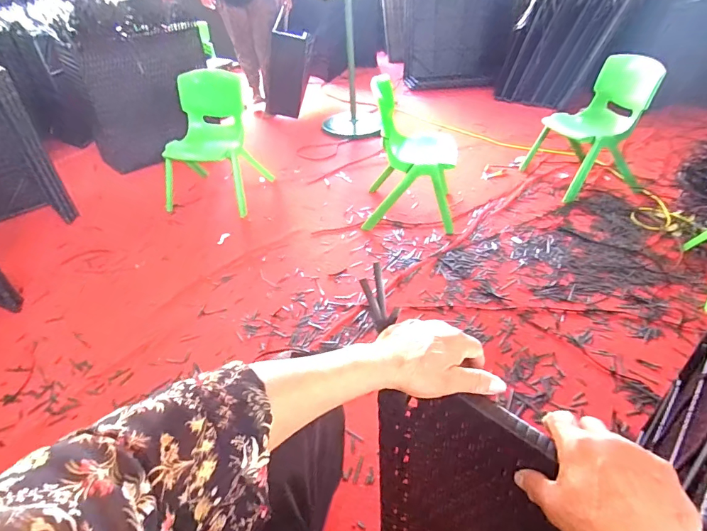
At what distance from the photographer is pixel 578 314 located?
139.5 cm

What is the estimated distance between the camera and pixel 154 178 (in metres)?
2.273

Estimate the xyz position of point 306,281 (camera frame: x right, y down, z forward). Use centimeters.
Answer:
(-17.2, 5.8, 153.5)

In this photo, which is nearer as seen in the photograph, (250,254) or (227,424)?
(227,424)

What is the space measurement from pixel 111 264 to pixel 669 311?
2036 mm

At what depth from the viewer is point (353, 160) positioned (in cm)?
244.2

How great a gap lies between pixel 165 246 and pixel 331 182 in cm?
91.1

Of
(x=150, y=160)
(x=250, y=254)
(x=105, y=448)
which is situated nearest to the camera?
(x=105, y=448)

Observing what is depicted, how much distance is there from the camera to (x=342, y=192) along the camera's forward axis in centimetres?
213.6

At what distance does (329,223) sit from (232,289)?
557mm

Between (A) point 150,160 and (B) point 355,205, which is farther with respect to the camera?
(A) point 150,160

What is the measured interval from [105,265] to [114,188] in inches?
28.50

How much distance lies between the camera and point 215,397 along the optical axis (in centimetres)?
29.0

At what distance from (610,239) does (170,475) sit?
6.245 ft

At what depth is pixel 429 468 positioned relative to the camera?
480 mm

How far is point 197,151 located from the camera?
6.128 ft

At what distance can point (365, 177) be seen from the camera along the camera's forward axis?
2222mm

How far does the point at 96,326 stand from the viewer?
1410 millimetres

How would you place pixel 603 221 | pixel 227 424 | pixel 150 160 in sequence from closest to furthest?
1. pixel 227 424
2. pixel 603 221
3. pixel 150 160

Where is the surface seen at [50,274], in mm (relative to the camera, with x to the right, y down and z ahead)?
(-1171, 34, 1623)

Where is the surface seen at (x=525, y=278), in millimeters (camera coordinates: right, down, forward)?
(636, 48, 1553)

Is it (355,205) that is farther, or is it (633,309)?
(355,205)

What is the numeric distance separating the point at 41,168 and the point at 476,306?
190.6cm
